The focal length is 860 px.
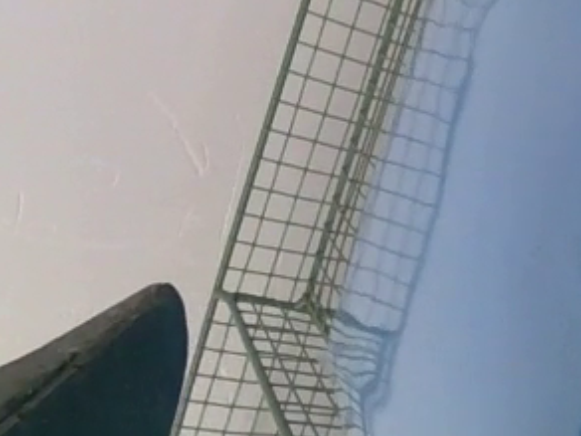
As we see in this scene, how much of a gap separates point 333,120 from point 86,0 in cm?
14.3

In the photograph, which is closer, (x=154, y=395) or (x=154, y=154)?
(x=154, y=395)

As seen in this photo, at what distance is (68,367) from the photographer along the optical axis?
11.2cm

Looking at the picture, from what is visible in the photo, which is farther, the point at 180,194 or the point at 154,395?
the point at 180,194

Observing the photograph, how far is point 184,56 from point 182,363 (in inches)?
13.01

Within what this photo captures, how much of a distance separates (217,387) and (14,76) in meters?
0.194

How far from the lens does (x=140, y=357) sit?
0.133 m

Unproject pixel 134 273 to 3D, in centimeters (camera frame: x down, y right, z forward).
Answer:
(2.9, -8.0, 47.1)

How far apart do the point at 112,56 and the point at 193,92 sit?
0.145 feet

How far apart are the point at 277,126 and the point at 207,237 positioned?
72 millimetres

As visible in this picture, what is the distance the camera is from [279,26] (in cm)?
47.6

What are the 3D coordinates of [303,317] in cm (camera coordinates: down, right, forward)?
(5.7, 0.9, 49.8)

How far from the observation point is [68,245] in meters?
0.461

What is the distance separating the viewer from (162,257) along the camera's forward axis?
0.474m

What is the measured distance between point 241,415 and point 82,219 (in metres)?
0.140

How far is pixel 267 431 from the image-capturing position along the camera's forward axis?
0.500 metres

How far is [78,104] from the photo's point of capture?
17.90 inches

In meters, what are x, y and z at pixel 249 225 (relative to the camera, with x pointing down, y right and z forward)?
(0.004, -0.021, 0.484)

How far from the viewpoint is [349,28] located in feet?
1.591

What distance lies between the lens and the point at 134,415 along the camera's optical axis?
130 millimetres
